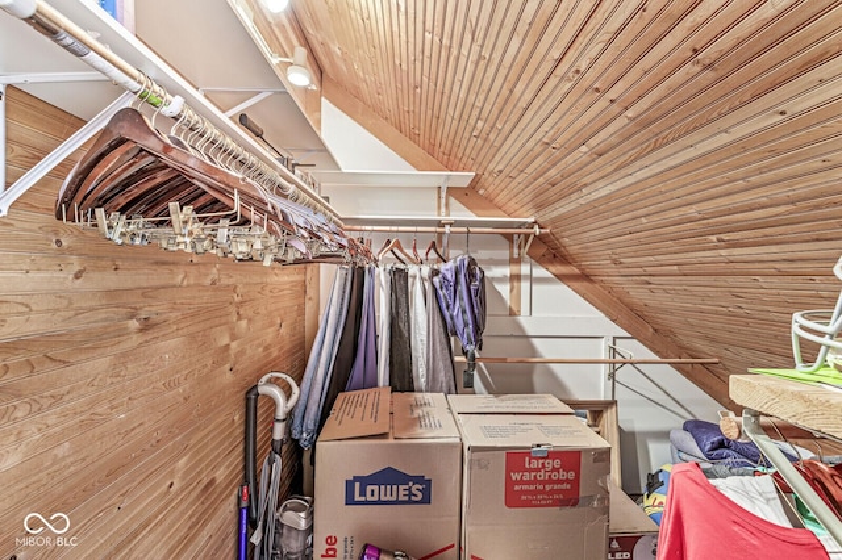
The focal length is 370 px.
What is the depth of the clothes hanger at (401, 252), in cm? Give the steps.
Endpoints: (376, 254), (423, 262)
Physical size ≈ 28.2 cm
Size in pixels = √((423 - 376)² + (262 - 254)²) = 48 px
Depth = focal length × physical size / size in pixels = 370 × 28.2 / 48 = 217.4 cm
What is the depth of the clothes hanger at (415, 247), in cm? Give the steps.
Endpoints: (413, 238), (419, 264)
Physical size ≈ 16.4 cm
Size in pixels = √((419 - 413)² + (264 - 238)²) = 27 px
Depth = focal length × physical size / size in pixels = 370 × 16.4 / 27 = 224.7 cm
